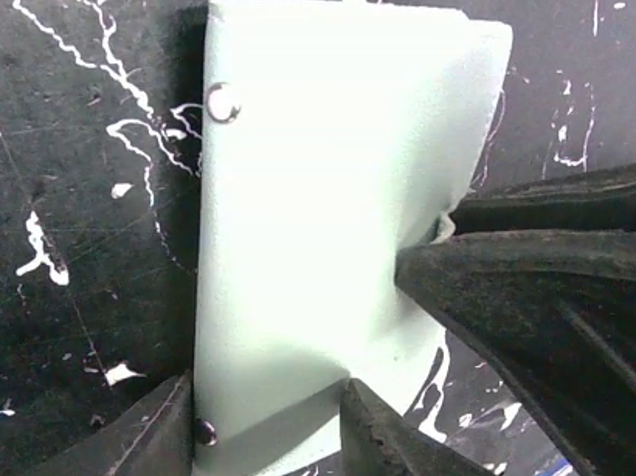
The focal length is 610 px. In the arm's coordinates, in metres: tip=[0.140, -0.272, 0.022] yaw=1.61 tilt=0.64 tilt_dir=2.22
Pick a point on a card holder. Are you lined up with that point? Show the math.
Card holder: pixel (314, 202)
Going straight down, the gripper lands at: (264, 391)
Offset right in the picture ≈ 0.009 m
Offset up in the picture ≈ 0.049 m
Picture right, in the arm's axes = (cos(yaw), sin(yaw)) = (cos(1.61), sin(1.61)) = (-0.039, 0.999)
Picture up, in the arm's axes = (-sin(yaw), cos(yaw)) = (-0.999, -0.039)
Move = offset right · picture right + offset up · picture up = 0.009 · (-0.039, 0.999) + 0.049 · (-0.999, -0.039) = (-0.049, 0.007) m
Goal = tip + move = (0.140, -0.272) + (-0.049, 0.007) = (0.091, -0.265) m
Length of the move = √((-0.049)² + 0.007²) = 0.049 m
Lined up (within 0.02 m)? 0.049 ≥ 0.02, so no
